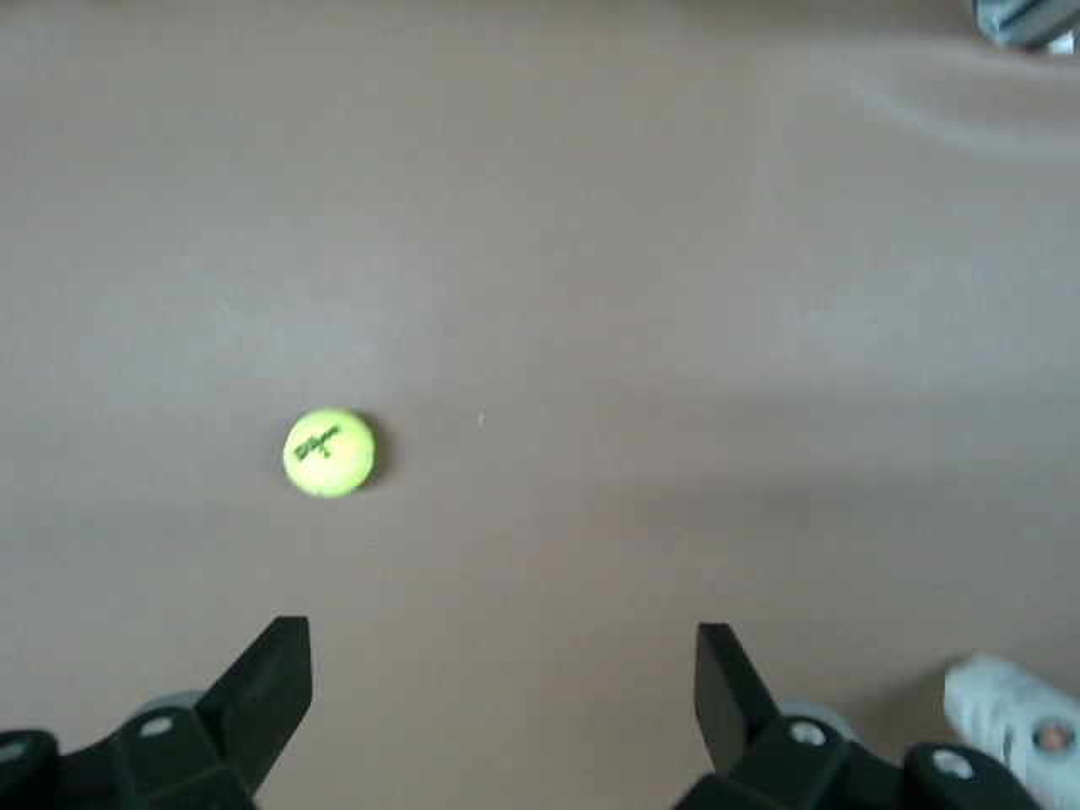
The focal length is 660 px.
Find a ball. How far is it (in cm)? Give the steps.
Location: (328, 454)
Edges: (284, 453), (373, 453)
Apparent span = 373 − 284 = 89 px
Physical span ≈ 6.7 cm
Depth = focal length × physical span ÷ apparent span = 660 × 6.7 ÷ 89 = 49.7 cm
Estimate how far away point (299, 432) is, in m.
0.505
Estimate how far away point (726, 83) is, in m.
0.541
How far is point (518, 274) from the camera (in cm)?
54.9
